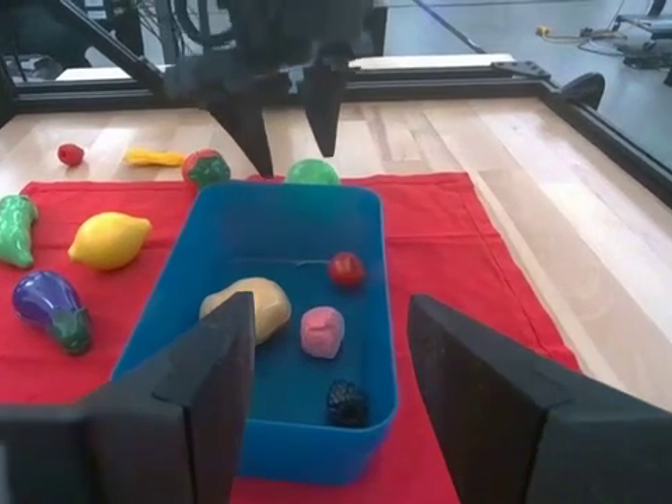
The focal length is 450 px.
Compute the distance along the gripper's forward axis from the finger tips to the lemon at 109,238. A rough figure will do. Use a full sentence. The forward offset of the lemon at 109,238 from the gripper's fingertips along the gripper's pointing direction is 22 cm.
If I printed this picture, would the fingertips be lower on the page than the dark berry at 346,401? No.
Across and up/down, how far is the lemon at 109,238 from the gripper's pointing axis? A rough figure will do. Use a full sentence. To center the lemon at 109,238 on the tool axis, the gripper moves 14 cm to the left and 6 cm down.
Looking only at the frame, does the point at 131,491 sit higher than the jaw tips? No.
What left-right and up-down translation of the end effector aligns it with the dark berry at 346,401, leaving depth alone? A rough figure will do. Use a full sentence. Lining the jaws up with the dark berry at 346,401 requires a translation of 2 cm to the right and 11 cm down.
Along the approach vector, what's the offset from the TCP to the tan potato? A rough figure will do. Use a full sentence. The fingertips would draw even with the tan potato after a forward move of 16 cm.
